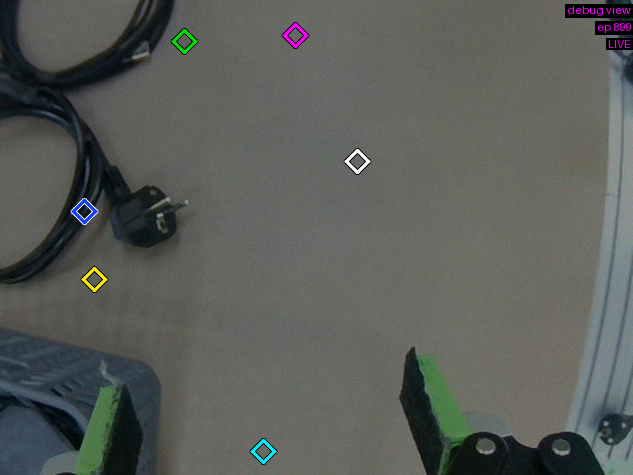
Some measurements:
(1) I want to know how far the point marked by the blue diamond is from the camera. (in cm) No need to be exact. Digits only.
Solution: 31
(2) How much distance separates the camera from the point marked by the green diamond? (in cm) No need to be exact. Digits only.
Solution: 33
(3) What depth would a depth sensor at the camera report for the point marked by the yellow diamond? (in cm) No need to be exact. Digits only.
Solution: 32
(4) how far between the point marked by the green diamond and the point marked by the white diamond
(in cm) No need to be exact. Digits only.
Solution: 15
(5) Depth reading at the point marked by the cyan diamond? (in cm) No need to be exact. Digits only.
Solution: 32
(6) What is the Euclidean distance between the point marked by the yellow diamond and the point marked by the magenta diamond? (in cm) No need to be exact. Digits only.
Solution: 22
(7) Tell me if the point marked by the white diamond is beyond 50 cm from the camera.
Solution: Nope
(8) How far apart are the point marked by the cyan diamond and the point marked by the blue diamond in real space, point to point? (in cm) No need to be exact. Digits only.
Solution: 21
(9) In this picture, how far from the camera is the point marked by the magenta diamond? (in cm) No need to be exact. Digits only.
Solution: 33
